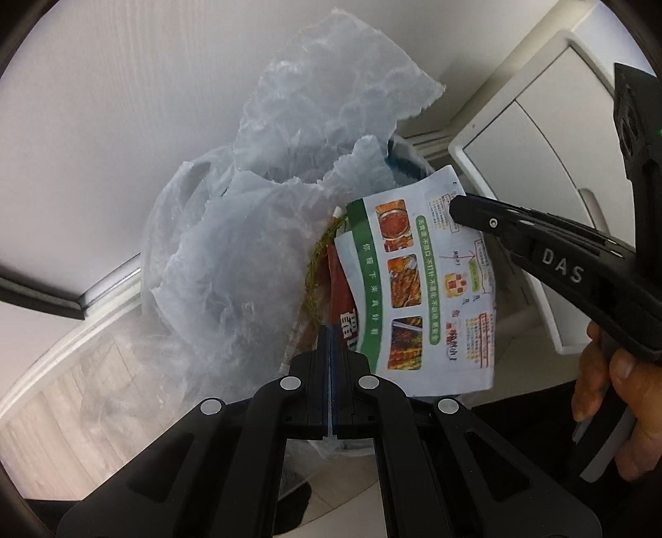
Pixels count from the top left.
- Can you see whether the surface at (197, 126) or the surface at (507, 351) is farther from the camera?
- Looking at the surface at (197, 126) and the surface at (507, 351), the one further back is the surface at (507, 351).
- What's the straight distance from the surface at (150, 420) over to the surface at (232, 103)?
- Measured point to point, the surface at (150, 420) and the surface at (232, 103) are 41.1 centimetres apart.
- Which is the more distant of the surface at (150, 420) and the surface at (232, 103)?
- As for the surface at (150, 420) and the surface at (232, 103), the farther away is the surface at (150, 420).
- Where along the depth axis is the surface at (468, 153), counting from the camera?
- From the lens, the surface at (468, 153) is about 28.9 centimetres away.
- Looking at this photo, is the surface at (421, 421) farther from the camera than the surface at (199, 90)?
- no
